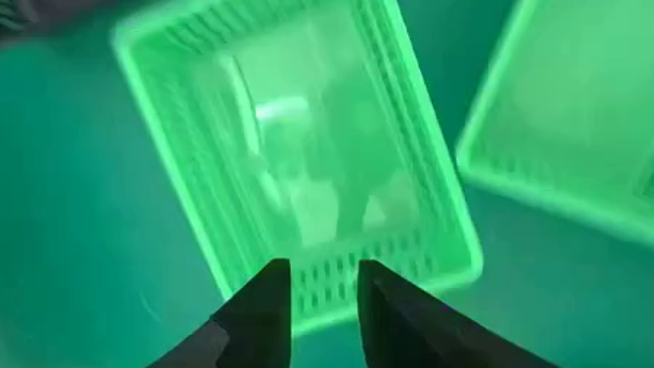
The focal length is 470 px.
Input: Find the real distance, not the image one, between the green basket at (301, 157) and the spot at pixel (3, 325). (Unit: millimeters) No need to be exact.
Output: The Euclidean distance from the green basket at (301, 157) to the spot at pixel (3, 325) measures 224 mm.
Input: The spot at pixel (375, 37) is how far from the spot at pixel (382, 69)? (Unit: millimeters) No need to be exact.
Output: Going straight from the spot at pixel (382, 69) to the spot at pixel (375, 37) covers 16 mm.
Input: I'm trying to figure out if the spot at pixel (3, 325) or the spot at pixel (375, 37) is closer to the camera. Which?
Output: Checking the spot at pixel (3, 325) against the spot at pixel (375, 37), the one with less depth is the spot at pixel (375, 37).
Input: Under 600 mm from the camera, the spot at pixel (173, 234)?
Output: Yes
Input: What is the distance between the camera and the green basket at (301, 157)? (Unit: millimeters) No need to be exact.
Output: The z-distance from the camera to the green basket at (301, 157) is 261 mm.
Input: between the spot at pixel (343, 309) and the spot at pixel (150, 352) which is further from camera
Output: Of the spot at pixel (343, 309) and the spot at pixel (150, 352), the one farther from the camera is the spot at pixel (150, 352).
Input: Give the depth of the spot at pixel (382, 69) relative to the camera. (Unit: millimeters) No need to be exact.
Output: The range from the camera to the spot at pixel (382, 69) is 247 mm.
